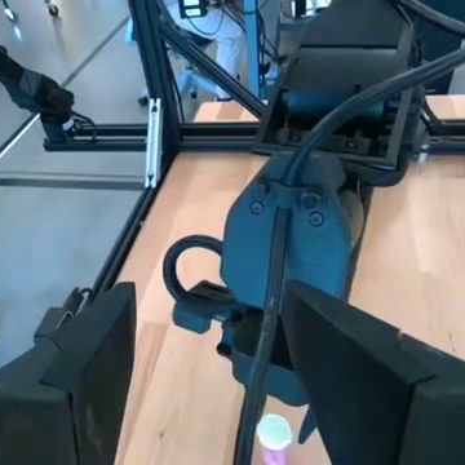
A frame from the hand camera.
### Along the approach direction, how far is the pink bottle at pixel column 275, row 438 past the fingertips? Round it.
~6 in

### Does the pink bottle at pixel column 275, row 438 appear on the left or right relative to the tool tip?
right

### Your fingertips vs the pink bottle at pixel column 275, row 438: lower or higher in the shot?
higher

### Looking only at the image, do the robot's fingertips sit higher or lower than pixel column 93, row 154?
lower

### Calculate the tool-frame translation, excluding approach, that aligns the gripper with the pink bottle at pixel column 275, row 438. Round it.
right 3 in / down 9 in

